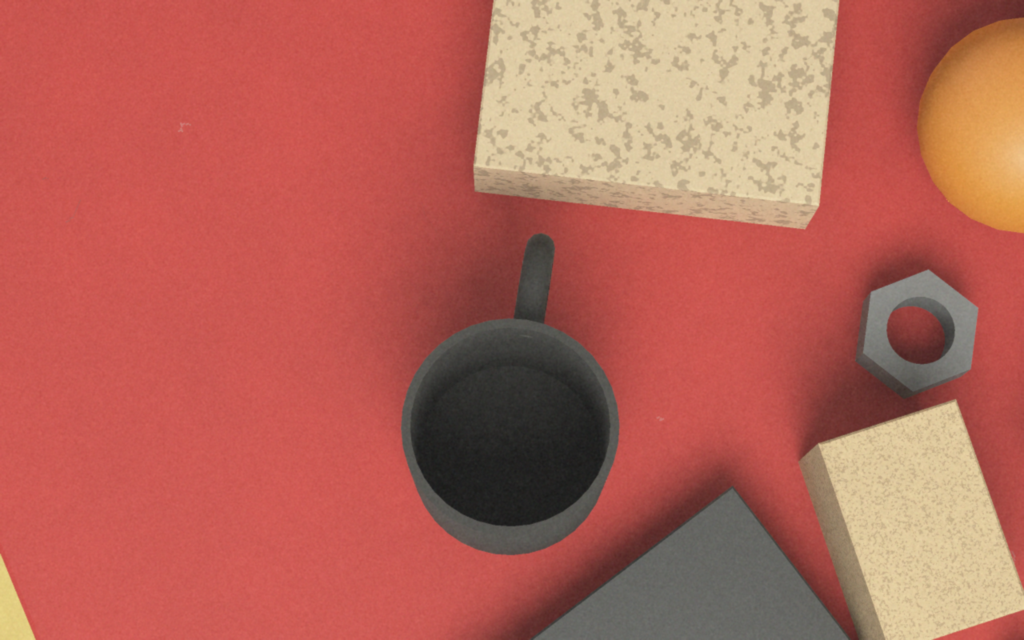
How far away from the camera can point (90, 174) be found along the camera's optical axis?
0.905m

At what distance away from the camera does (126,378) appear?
2.930 feet

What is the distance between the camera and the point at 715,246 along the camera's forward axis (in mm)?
902

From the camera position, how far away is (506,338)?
82.6cm

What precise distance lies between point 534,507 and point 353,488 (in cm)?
6.6

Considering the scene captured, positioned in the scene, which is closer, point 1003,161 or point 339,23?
point 1003,161

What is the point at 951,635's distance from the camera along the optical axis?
2.883 ft

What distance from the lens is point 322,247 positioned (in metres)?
0.901

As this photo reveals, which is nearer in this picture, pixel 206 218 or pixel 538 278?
pixel 538 278

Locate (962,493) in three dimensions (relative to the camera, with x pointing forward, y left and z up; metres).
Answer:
(0.828, -0.151, -0.058)

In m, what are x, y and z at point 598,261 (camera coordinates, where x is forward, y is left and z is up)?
(0.901, -0.031, 0.021)

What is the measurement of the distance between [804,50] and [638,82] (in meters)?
0.060

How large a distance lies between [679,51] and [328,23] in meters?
0.136

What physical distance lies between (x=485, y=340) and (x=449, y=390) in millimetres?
69

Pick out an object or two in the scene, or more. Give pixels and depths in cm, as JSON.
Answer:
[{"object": "mug", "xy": [511, 426], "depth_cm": 88.7}]

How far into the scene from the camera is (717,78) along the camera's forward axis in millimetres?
868

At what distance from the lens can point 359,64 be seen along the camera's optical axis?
912mm
